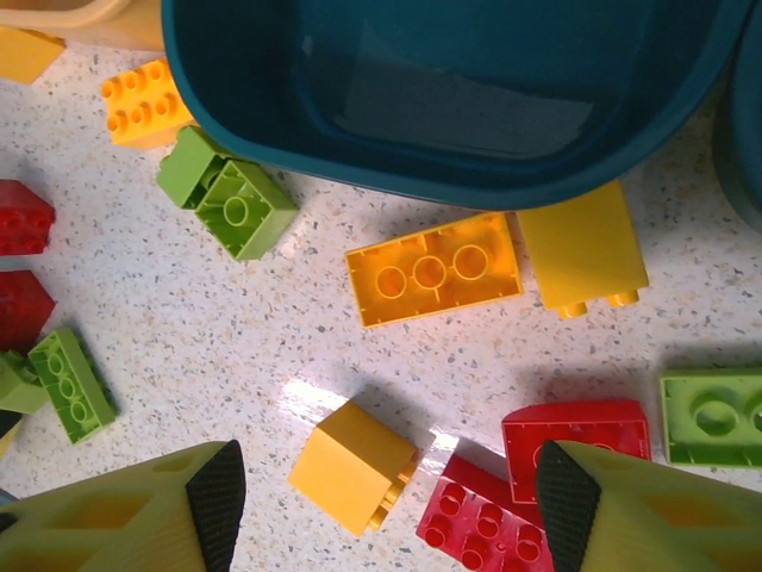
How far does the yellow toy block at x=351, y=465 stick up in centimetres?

3.1

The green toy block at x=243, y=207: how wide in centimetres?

3.7

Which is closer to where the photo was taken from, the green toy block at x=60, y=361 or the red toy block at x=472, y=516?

red toy block

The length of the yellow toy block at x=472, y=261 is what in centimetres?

6.3

